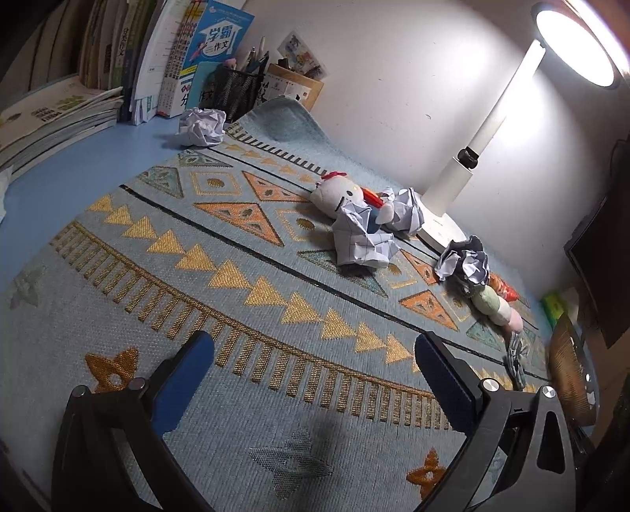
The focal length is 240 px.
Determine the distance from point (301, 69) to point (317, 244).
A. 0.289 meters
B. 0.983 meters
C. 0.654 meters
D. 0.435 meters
A.
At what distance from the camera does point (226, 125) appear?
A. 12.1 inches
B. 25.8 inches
A.
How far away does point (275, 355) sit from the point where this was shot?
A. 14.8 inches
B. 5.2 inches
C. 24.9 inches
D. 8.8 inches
B.
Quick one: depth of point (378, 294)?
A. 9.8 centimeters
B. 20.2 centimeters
B.
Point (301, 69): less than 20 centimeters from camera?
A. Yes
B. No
B.
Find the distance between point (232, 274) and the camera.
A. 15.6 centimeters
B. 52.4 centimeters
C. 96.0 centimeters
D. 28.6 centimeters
A.
